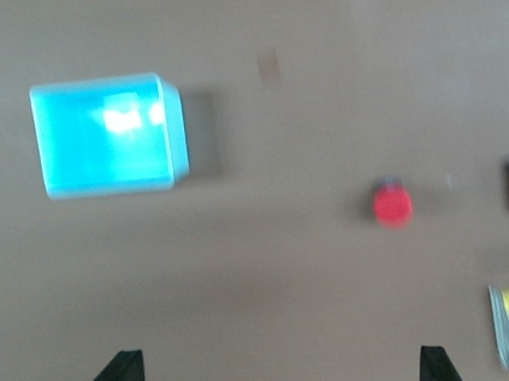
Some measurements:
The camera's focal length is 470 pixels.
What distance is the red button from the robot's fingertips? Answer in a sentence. The red button is 32.9 cm away.
